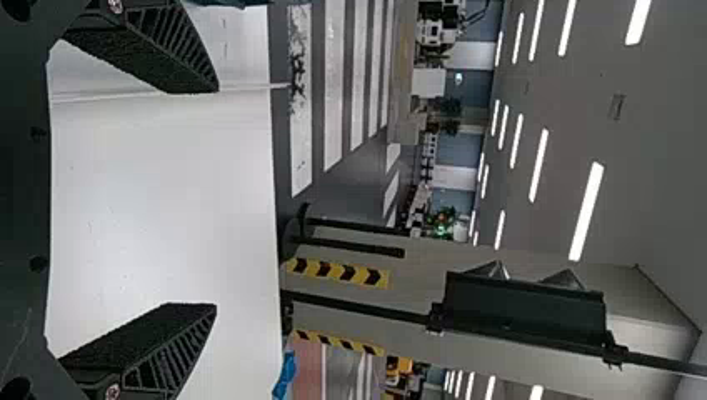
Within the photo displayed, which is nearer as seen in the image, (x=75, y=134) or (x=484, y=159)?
(x=75, y=134)

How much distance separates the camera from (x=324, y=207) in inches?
140.98

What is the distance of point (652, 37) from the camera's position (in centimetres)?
309.1

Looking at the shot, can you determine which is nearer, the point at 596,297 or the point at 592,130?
the point at 596,297

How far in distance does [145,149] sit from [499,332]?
1.700 m

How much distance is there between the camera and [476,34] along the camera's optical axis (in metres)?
14.223

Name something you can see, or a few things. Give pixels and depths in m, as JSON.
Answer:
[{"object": "tabletop", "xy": [167, 207], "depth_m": 0.473}]

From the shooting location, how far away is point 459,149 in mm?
15635

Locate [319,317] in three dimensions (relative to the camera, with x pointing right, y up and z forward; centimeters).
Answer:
(-27.4, -95.1, 287.6)

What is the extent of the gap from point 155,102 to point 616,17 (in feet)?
16.313

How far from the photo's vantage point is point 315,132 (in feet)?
10.255

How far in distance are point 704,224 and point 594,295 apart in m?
1.243

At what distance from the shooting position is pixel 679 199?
2497 millimetres

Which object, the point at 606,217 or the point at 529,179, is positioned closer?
the point at 606,217

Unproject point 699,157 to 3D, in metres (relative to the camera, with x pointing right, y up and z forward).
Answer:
(2.265, 0.268, 2.351)

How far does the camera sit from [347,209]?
177.45 inches

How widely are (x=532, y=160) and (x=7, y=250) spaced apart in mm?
7489

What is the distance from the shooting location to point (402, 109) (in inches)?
282.18
